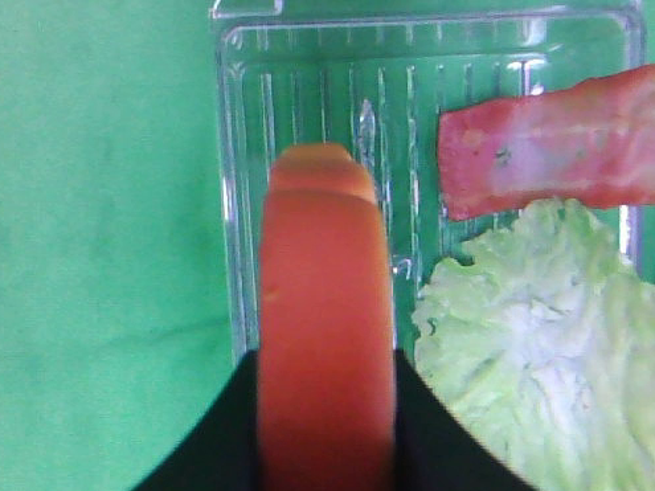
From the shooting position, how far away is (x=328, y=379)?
8.4 centimetres

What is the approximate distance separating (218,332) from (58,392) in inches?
2.50

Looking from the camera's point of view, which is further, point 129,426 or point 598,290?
point 129,426

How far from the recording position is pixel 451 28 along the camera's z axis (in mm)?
241

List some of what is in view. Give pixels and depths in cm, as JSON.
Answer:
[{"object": "upright bread slice", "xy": [322, 295], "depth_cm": 8.6}, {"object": "lettuce", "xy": [553, 360], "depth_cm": 25.3}]

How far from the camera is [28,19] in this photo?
22.4 centimetres

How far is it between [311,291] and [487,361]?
0.631ft

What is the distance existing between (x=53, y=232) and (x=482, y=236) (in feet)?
0.532

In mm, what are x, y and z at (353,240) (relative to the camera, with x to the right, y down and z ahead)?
(4, -1, 89)

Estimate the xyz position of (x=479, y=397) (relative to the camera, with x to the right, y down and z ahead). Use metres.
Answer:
(0.061, 0.061, 0.265)

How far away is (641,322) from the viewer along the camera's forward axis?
0.212 meters

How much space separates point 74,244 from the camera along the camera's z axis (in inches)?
9.45

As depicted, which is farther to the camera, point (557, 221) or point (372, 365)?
point (557, 221)

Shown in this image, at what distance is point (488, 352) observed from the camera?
261 millimetres

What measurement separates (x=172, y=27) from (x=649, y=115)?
0.160 metres

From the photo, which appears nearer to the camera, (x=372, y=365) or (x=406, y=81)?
(x=372, y=365)

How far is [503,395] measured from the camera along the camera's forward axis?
0.264 meters

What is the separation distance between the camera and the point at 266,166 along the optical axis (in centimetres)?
24.4
